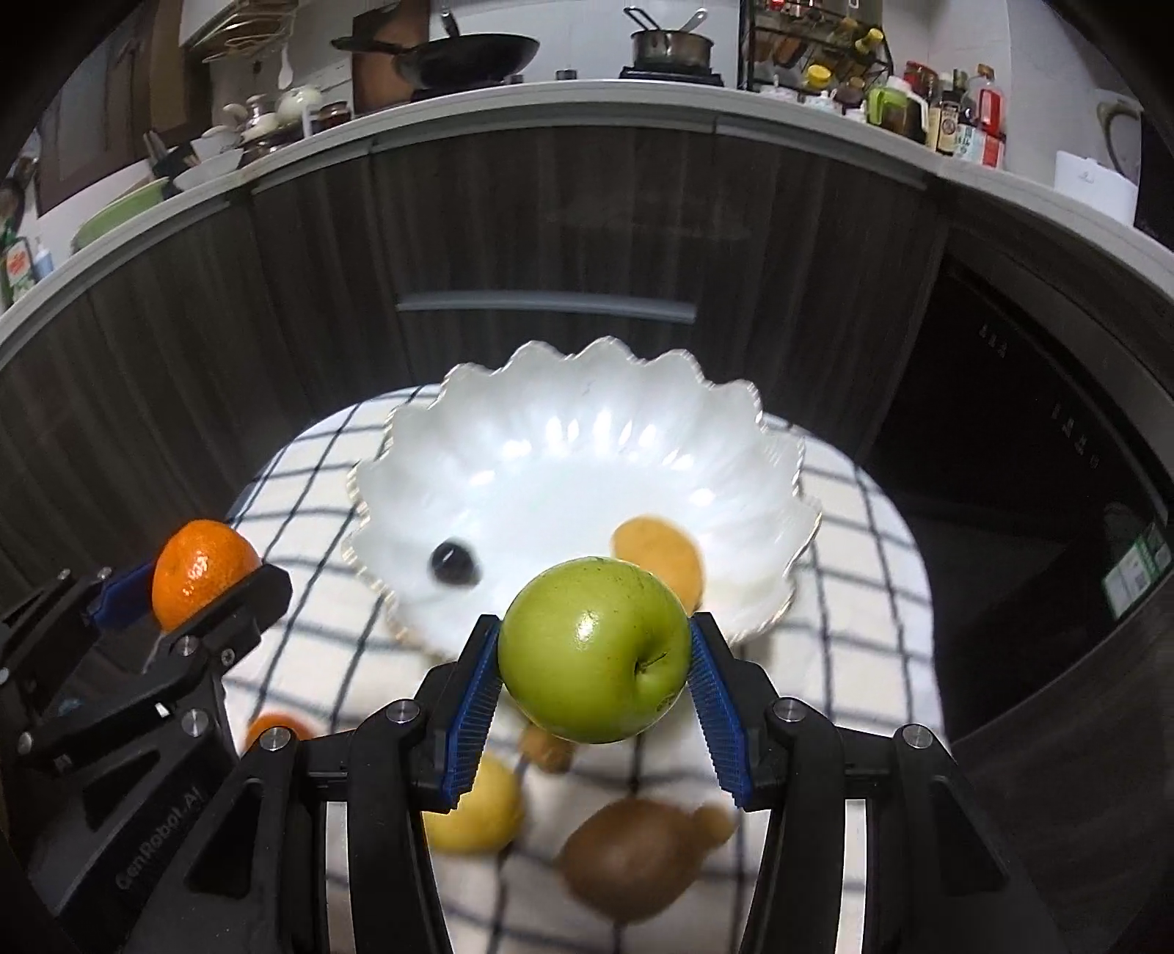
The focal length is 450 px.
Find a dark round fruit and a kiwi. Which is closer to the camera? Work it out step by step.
Dark round fruit: at (453, 564), depth ≈ 26.1 cm
Kiwi: at (635, 856), depth ≈ 13.9 cm
Compare the depths: 13.9 < 26.1
Answer: kiwi
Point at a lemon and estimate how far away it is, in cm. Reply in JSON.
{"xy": [474, 808], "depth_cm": 15.0}
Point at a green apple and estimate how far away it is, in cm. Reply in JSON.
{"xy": [594, 650], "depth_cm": 9.1}
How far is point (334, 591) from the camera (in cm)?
27.3
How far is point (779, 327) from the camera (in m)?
0.699
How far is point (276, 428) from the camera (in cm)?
93.5
